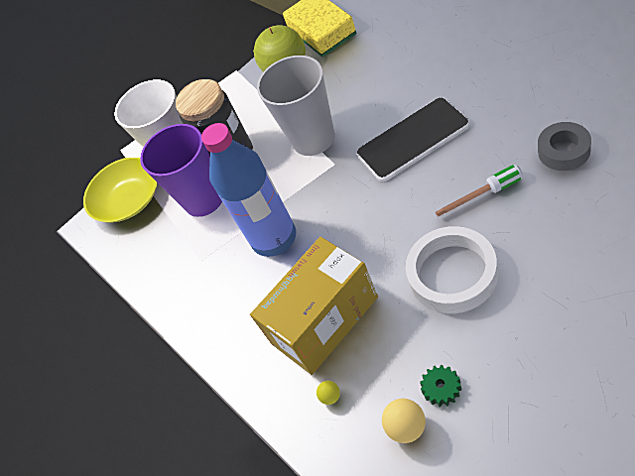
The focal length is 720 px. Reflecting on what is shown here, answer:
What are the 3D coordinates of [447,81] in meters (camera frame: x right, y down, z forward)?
(0.177, -0.212, 0.973)

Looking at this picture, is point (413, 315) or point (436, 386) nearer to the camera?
point (436, 386)

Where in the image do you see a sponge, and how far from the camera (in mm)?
(320, 24), 1062 mm

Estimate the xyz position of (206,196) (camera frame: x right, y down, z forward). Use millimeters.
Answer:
(-144, -54, 927)

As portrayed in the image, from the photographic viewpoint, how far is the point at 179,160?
0.951 metres

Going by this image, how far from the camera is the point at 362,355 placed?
78.0cm

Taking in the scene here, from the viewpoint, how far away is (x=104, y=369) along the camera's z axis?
1782 millimetres

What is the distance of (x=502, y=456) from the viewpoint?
2.240 ft

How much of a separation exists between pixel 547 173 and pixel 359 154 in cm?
23.4

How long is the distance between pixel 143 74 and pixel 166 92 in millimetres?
1498

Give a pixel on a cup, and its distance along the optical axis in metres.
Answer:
[147,109], 1.028 metres

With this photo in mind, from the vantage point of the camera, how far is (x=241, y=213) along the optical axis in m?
0.817

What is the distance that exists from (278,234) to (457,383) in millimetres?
278

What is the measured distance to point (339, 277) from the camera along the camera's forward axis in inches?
29.71

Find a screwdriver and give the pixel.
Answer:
[491, 185]

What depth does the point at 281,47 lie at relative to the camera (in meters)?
1.013

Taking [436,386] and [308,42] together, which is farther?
[308,42]

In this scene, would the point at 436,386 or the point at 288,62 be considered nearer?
the point at 436,386

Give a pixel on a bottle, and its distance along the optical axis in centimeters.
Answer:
(248, 192), 79.0 centimeters

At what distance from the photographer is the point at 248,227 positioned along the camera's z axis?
2.756 ft

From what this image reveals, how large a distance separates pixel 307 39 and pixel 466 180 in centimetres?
36.6
